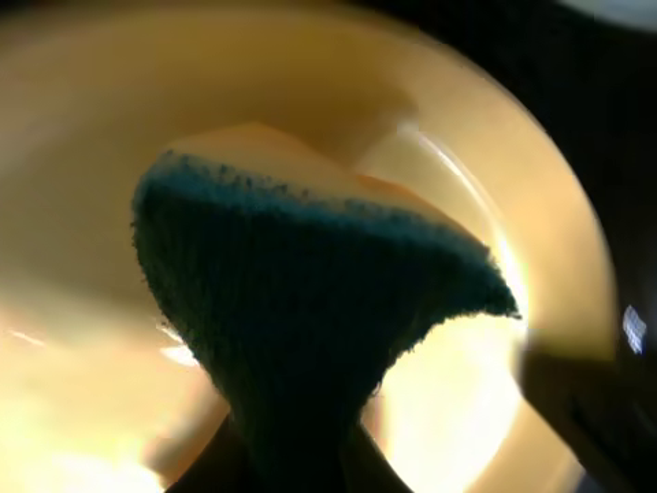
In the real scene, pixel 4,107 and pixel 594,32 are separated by 12.9 centimetres, point to point.
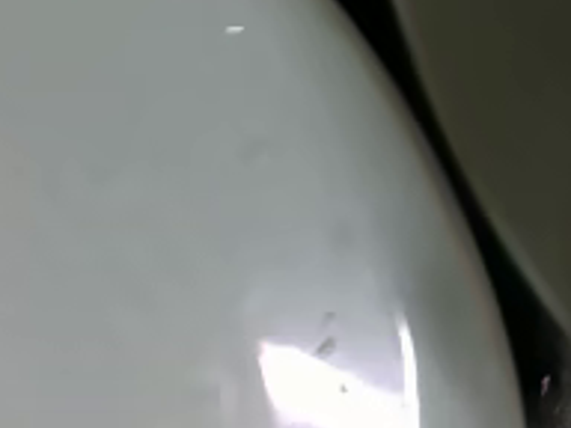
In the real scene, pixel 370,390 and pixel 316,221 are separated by 2.4 centimetres, point to point.
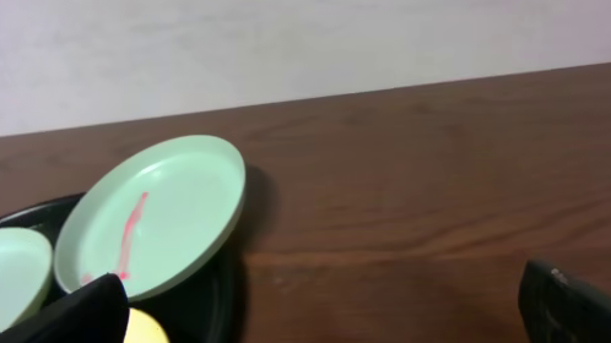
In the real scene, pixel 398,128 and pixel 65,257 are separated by 38.7 centimetres, point to point.
